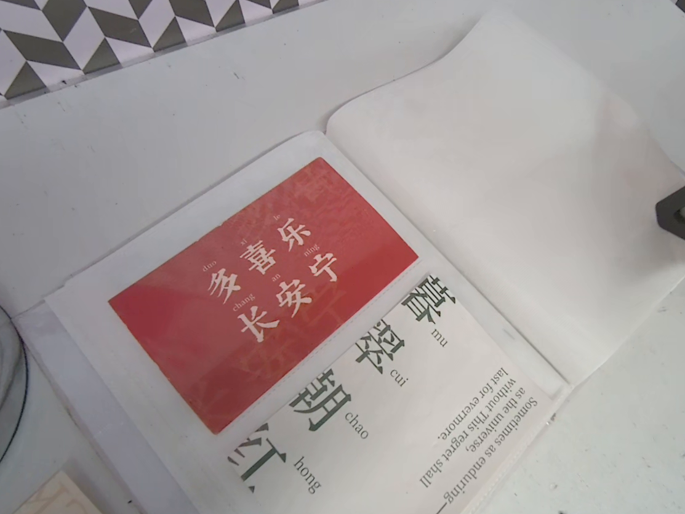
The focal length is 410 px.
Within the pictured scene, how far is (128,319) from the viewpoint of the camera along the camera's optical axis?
0.862 feet

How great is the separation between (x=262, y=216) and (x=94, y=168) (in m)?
0.120

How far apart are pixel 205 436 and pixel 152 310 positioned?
78 millimetres

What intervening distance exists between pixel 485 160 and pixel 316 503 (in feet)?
0.801

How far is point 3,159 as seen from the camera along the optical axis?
0.318 m

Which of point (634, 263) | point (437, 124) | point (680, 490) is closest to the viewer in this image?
point (680, 490)

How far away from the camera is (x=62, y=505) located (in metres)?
0.223

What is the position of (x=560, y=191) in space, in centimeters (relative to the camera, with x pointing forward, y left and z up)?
(29.4, -16.6, 4.6)

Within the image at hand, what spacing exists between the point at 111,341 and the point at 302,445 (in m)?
0.123

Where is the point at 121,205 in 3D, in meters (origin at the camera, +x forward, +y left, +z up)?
(0.300, 0.141, 0.030)

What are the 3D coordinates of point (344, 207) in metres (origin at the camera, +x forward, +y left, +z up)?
(0.292, -0.004, 0.032)

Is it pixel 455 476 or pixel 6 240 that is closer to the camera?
pixel 455 476

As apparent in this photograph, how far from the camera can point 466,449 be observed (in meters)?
0.222

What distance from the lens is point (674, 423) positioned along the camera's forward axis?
22.6 cm

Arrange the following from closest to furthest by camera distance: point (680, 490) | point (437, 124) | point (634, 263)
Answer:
point (680, 490) < point (634, 263) < point (437, 124)

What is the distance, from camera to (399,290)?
0.263 meters

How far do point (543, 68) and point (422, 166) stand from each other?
162 millimetres

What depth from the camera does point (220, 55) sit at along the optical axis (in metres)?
0.367

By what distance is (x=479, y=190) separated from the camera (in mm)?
295

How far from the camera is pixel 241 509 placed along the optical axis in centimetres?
21.6

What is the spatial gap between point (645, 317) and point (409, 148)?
0.202m

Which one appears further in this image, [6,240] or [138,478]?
[6,240]

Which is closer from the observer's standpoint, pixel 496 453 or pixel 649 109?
pixel 496 453
